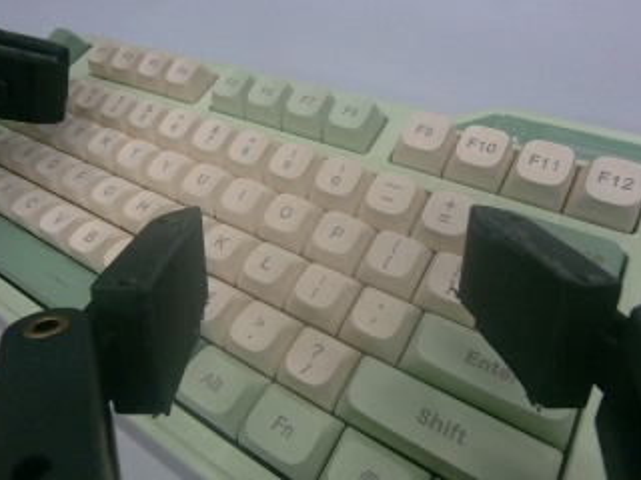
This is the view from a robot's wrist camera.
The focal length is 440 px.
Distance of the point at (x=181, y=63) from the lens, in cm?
19.3 centimetres

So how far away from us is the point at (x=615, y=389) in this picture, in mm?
68 millimetres

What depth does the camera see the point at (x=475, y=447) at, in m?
0.099 metres

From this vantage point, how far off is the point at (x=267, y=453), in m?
0.105 metres

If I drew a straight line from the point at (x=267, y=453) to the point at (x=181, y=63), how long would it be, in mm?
166 millimetres

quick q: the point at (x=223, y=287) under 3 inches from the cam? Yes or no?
no

